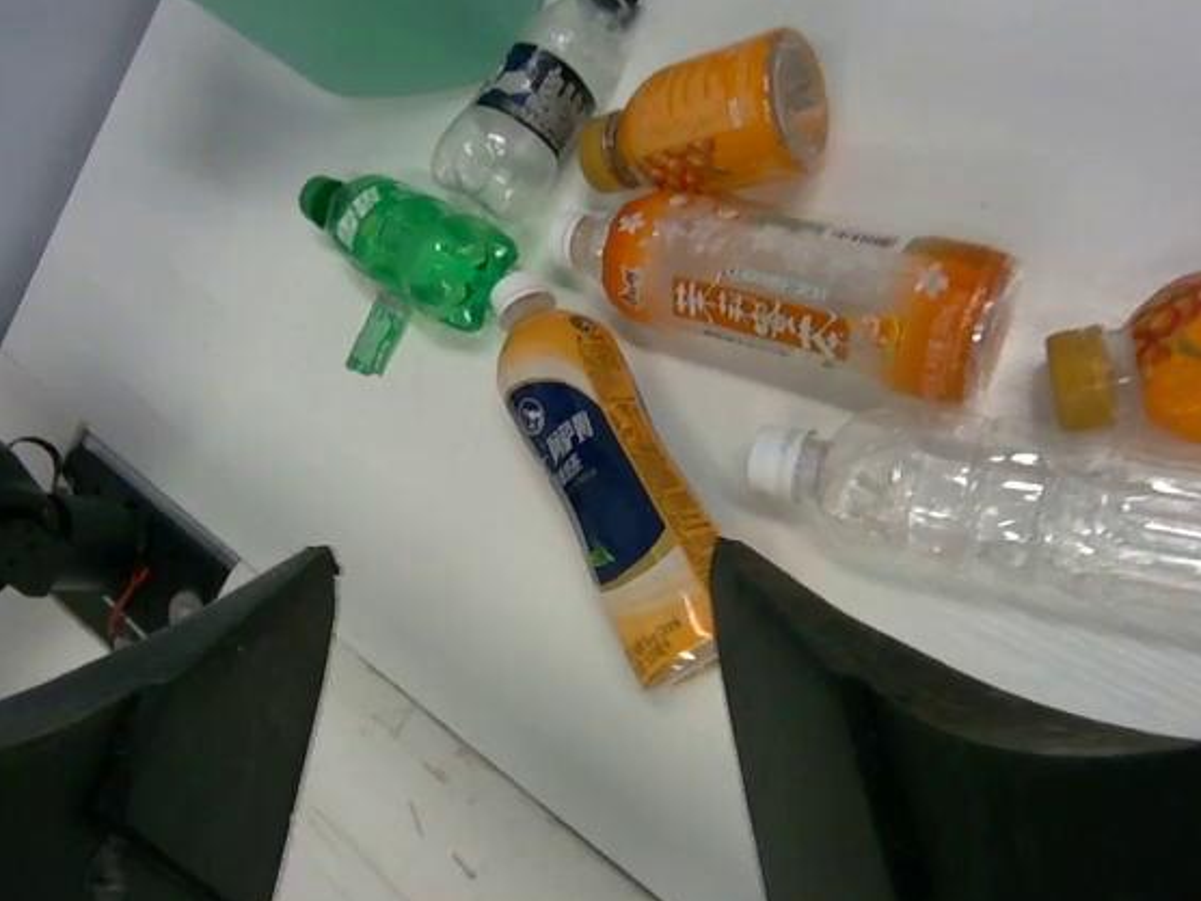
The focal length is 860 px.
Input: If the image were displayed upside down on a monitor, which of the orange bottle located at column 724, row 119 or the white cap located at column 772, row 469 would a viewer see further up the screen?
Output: the white cap
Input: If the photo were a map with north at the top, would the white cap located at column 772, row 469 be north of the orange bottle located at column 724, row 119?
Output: no
